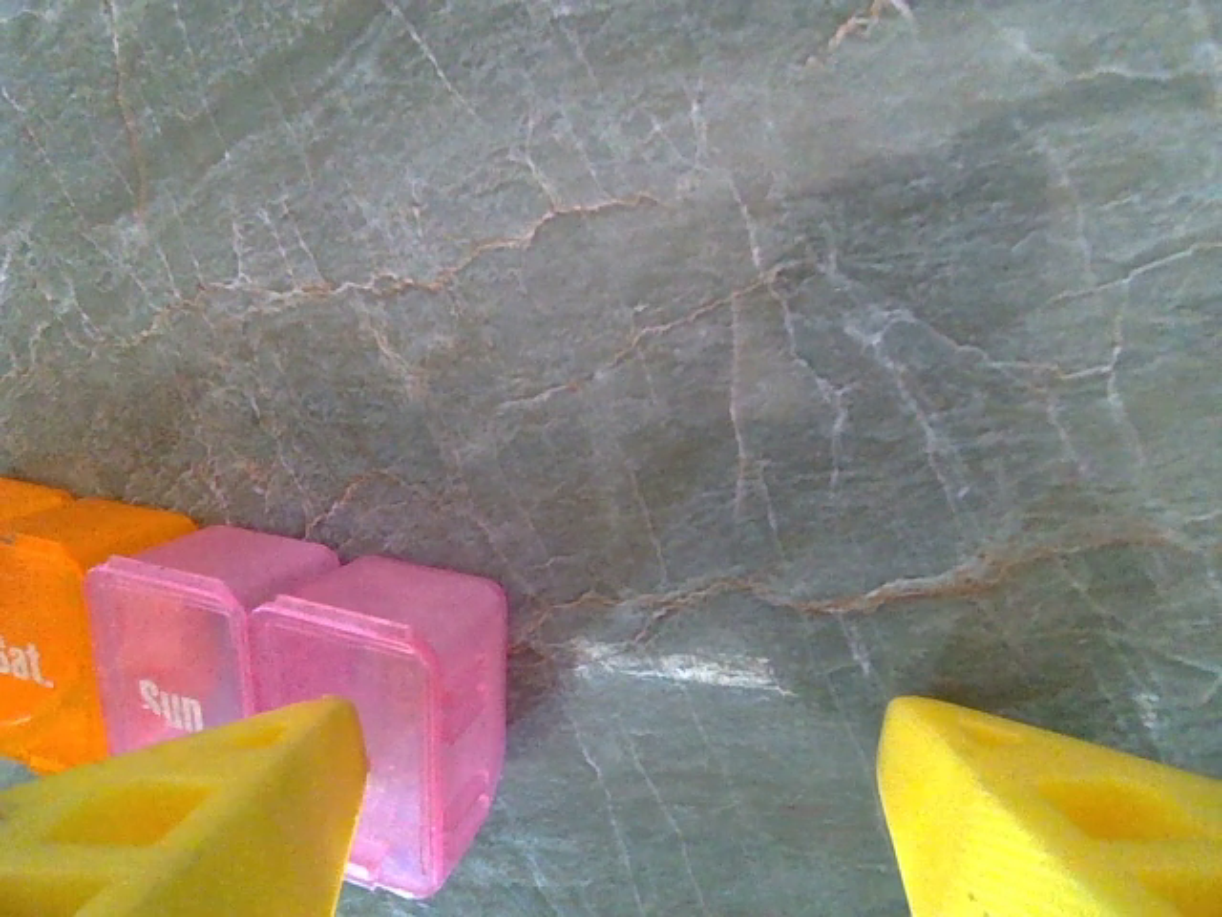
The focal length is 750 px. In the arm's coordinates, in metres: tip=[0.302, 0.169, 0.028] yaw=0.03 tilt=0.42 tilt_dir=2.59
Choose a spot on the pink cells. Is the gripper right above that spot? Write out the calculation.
Pink cells: pixel (382, 667)
Going straight down, the gripper lands at: (652, 684)
Gap right in the picture ≈ -0.028 m
Gap up in the picture ≈ 0.009 m
Picture right, in the arm's axes = (cos(yaw), sin(yaw)) = (cos(0.03), sin(0.03)) = (1.000, 0.030)
Picture up, in the arm's axes = (-sin(yaw), cos(yaw)) = (-0.030, 1.000)
Move = gap right × picture right + gap up × picture up = -0.028 × (1.000, 0.030) + 0.009 × (-0.030, 1.000) = (-0.028, 0.008) m
New position = tip + move = (0.302, 0.169) + (-0.028, 0.008) = (0.274, 0.177) m
Length of the move = √((-0.028)² + 0.008²) = 0.029 m
Lined up (within 0.02 m)? 0.029 ≥ 0.02, so no
